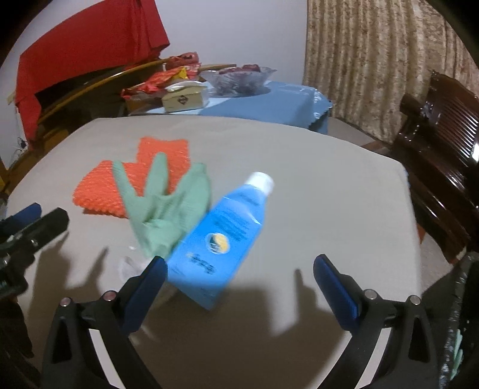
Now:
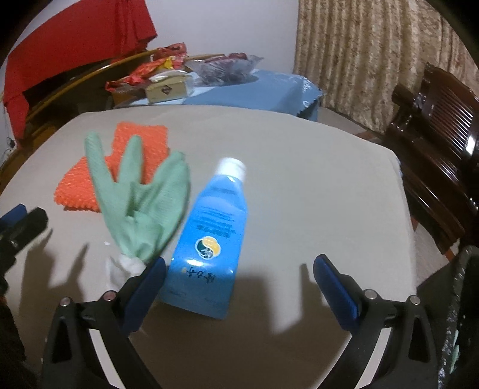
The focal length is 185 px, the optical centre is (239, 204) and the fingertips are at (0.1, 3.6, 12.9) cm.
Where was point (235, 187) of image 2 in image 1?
[258, 199]
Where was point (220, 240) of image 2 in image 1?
[231, 241]
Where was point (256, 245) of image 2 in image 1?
[266, 250]
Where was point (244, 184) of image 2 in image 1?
[267, 197]
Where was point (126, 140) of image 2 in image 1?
[150, 156]
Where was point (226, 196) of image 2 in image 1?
[248, 205]
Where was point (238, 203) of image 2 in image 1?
[256, 214]
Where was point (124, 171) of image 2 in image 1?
[149, 187]
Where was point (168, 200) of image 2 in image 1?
[190, 208]
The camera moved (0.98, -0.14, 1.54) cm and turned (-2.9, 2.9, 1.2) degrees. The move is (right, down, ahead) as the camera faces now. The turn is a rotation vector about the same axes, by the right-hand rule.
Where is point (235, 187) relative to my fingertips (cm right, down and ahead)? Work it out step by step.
Match in image 1: (258, 199)
Lens distortion: too large to triangulate
Estimated depth ≈ 15.9 cm
Right of the camera = (x - centre x) * depth / focal length = (235 - 239) * 15.9 / 185 = -0.3 cm
Down from the camera = (y - centre y) * depth / focal length = (187 - 204) * 15.9 / 185 = -1.5 cm
Offset = (right, down, depth) - fingertips = (-0.3, -1.5, 15.9) - (0.1, 3.6, 12.9) = (-0.4, -5.1, 3.0) cm
Between the fingers? no
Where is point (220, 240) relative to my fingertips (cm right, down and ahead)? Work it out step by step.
Match in image 1: (231, 241)
Lens distortion: small
Without the rotation = (231, 241) rotated by (2.9, -2.9, -1.2) degrees = (222, 232)
Parallax in y = 232 - 240 = -8 px, too small to triangulate
Estimated depth ≈ 13.6 cm
Right of the camera = (x - centre x) * depth / focal length = (220 - 239) * 13.6 / 185 = -1.4 cm
Down from the camera = (y - centre y) * depth / focal length = (240 - 204) * 13.6 / 185 = 2.6 cm
Offset = (right, down, depth) - fingertips = (-1.4, 2.6, 13.6) - (0.1, 3.6, 12.9) = (-1.5, -1.0, 0.7) cm
Between the fingers? maybe
